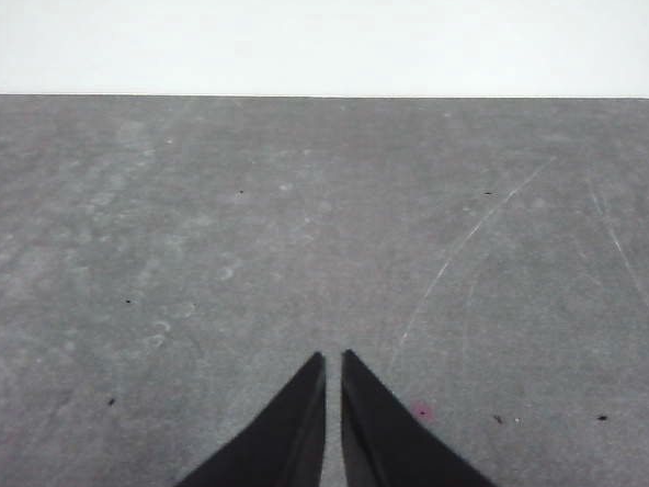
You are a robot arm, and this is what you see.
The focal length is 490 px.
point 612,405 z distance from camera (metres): 0.25
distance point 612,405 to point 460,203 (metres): 0.22
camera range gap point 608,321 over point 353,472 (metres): 0.21
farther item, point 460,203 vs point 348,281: point 460,203
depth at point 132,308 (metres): 0.32
